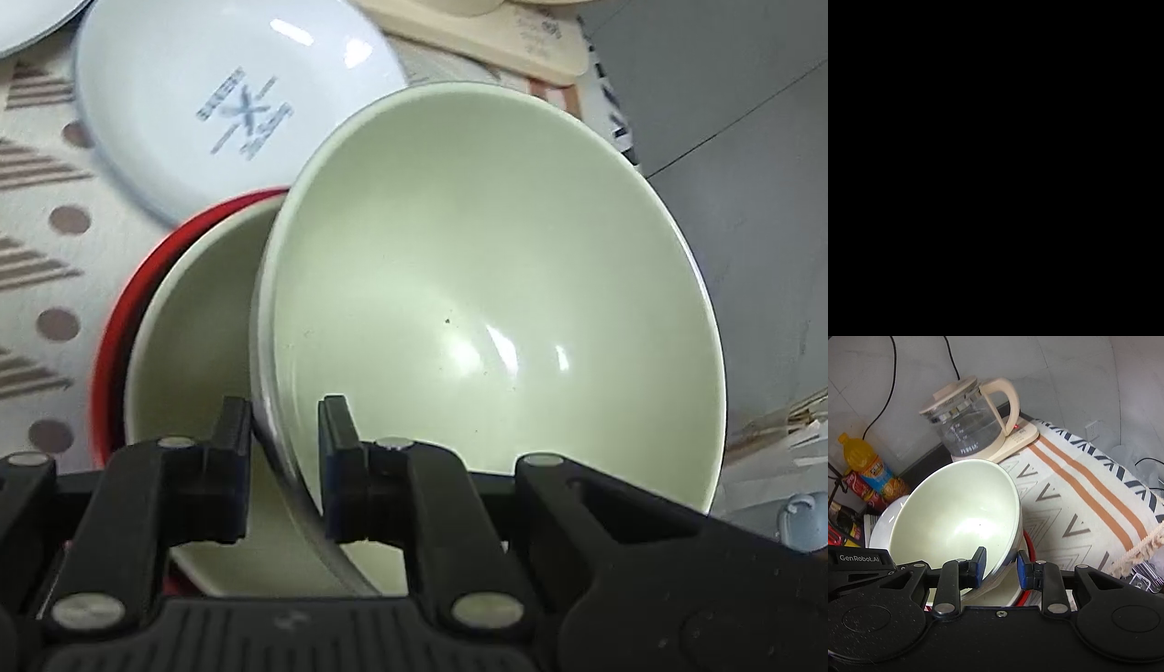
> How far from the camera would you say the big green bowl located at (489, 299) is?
about 225mm
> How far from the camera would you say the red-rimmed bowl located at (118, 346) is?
about 180mm
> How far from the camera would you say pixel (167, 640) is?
about 56mm
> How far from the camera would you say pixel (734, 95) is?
about 884mm
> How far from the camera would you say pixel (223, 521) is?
about 104mm
